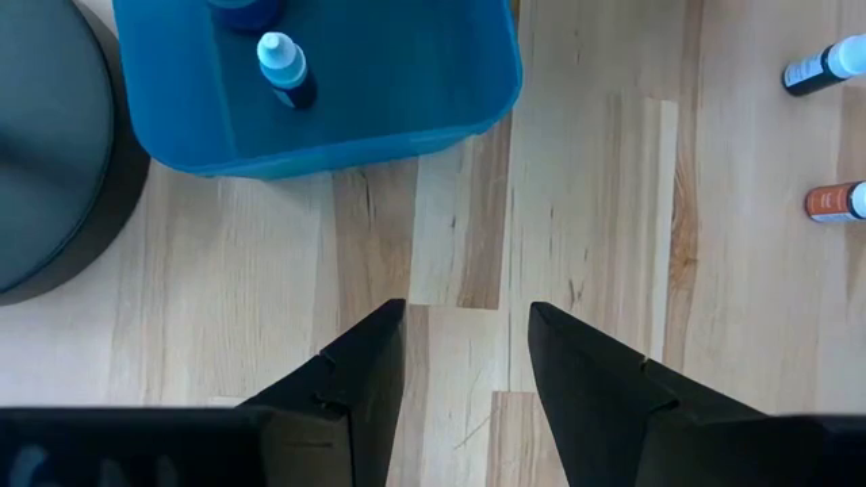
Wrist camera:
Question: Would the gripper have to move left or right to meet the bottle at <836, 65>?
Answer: right

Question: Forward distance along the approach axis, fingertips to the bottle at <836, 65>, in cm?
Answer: 12.7

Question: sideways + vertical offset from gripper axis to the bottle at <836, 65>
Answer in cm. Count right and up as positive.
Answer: [17.9, 6.6]

